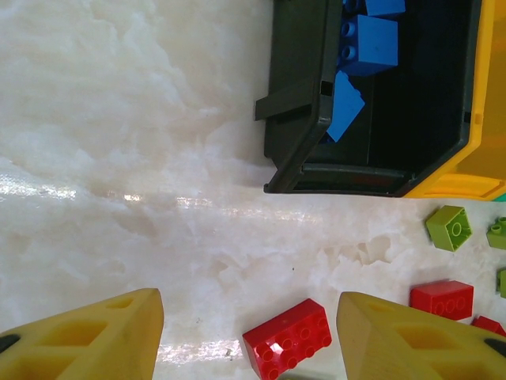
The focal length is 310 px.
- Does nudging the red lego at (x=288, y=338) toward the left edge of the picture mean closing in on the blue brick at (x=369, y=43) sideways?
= no
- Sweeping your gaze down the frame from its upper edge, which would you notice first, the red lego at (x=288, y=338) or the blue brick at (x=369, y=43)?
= the blue brick
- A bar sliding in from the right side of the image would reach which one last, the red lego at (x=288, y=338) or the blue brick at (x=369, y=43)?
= the red lego
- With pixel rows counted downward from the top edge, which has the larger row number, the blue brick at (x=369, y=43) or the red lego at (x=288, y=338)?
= the red lego
